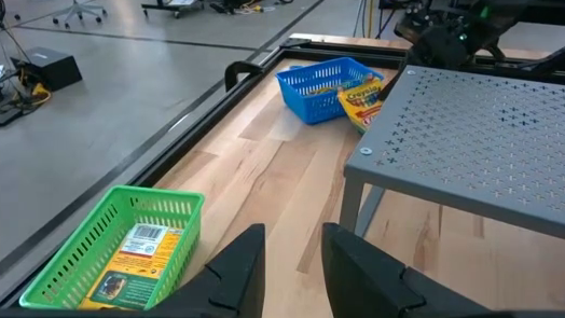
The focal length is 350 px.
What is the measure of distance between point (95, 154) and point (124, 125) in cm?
33.4

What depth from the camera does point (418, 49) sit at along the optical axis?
0.499 meters

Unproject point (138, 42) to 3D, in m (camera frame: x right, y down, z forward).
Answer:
(-1.499, -1.209, 3.584)

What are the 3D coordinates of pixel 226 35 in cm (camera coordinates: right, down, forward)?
(-58.2, -128.4, 364.6)

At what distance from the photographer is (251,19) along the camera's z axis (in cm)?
401.2

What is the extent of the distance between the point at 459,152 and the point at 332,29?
11.704 ft

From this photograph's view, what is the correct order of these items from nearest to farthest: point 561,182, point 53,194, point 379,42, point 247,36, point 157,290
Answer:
point 561,182 → point 157,290 → point 379,42 → point 53,194 → point 247,36

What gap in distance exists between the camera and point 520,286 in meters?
0.336

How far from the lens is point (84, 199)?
5.611 feet

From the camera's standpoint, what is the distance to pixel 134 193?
14.93 inches

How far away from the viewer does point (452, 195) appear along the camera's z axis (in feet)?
0.813

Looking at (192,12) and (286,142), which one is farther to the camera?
(192,12)

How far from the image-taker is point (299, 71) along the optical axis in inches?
25.14

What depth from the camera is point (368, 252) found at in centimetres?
8.4

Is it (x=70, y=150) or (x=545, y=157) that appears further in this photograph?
(x=70, y=150)

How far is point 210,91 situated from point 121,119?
0.673 m

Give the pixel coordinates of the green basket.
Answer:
[120, 246]

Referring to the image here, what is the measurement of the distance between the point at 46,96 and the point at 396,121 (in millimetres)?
3103
